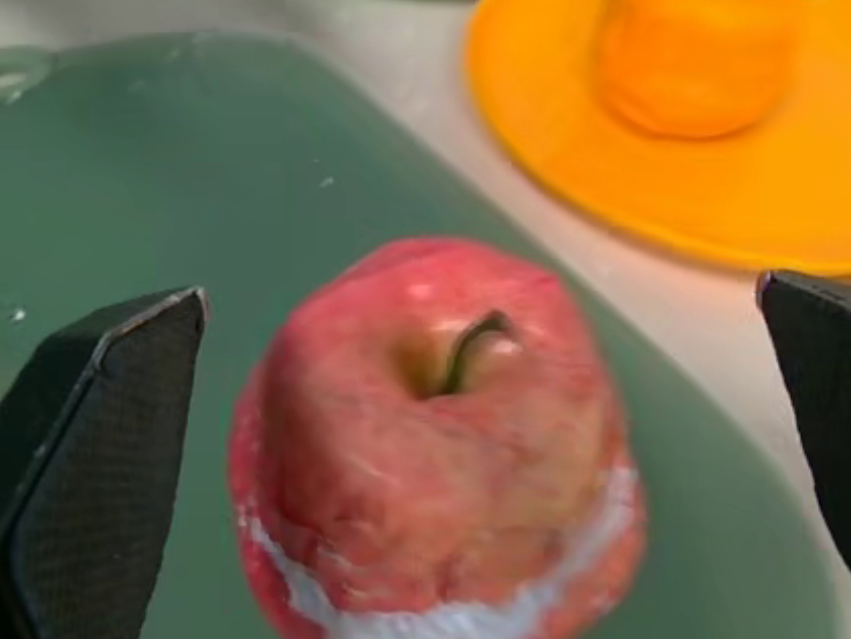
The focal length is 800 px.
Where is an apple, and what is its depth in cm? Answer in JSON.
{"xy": [439, 492], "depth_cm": 11.5}
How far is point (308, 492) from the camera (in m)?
0.119
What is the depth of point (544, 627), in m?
0.127
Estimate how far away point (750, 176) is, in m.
0.271
